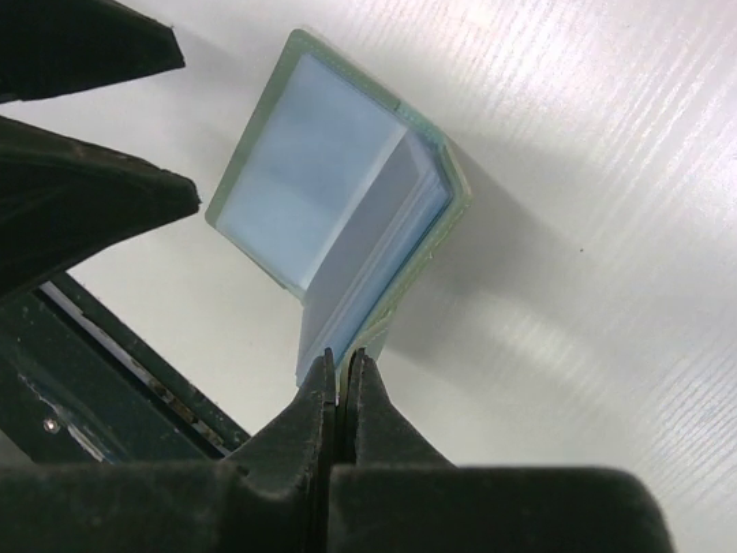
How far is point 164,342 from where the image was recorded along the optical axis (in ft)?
1.01

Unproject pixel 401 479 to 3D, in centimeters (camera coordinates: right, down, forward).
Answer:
(0.2, 1.3, 3.3)

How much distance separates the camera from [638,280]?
0.20 m

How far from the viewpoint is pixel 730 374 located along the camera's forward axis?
0.19 meters

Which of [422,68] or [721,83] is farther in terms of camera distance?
[422,68]

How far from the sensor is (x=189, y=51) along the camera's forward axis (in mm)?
265

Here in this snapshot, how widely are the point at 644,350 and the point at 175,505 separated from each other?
0.670 ft

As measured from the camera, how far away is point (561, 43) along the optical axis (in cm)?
19.5

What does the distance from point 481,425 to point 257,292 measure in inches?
5.00

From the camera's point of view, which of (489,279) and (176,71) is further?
(176,71)

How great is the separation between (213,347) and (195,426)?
56 mm

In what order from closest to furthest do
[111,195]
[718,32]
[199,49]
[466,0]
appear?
[111,195] < [718,32] < [466,0] < [199,49]

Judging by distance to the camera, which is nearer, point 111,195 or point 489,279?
point 111,195

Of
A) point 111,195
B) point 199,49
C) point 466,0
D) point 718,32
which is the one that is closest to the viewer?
point 111,195

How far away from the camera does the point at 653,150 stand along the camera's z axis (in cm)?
18.8

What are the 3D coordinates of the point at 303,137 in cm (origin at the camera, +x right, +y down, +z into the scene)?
(-2.9, -6.2, 24.3)

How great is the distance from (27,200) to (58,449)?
30.8 cm

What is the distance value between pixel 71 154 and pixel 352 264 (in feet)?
0.32

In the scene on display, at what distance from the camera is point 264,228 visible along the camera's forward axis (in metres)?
0.26

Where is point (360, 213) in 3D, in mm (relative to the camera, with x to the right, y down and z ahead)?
(-3, -27, 231)

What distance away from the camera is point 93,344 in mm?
340

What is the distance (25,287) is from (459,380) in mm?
166

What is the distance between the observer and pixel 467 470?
33mm
